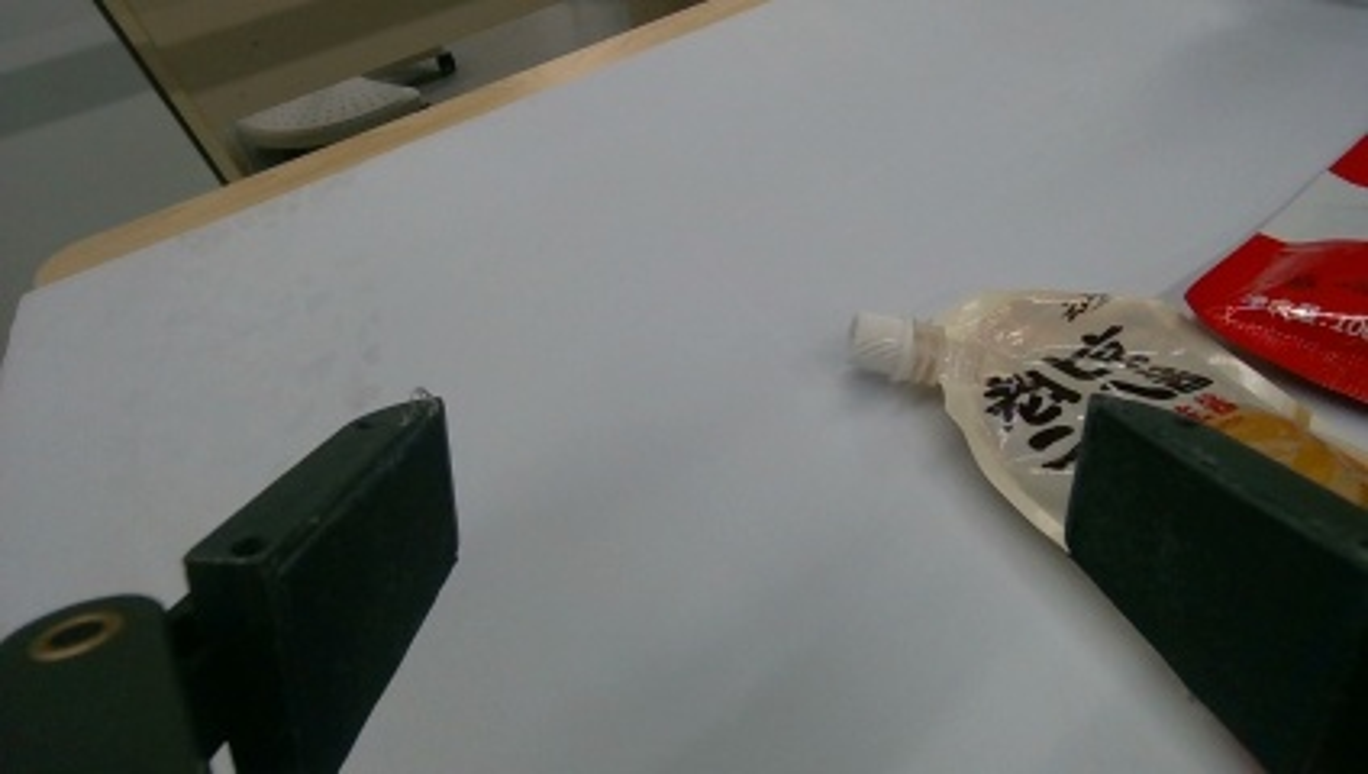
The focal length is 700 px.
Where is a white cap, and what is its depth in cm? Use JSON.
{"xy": [895, 343], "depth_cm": 20.7}
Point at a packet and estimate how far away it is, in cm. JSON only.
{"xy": [1024, 353], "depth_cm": 21.5}
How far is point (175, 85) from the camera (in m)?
1.12
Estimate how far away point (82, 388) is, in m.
0.27
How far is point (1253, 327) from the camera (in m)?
0.20
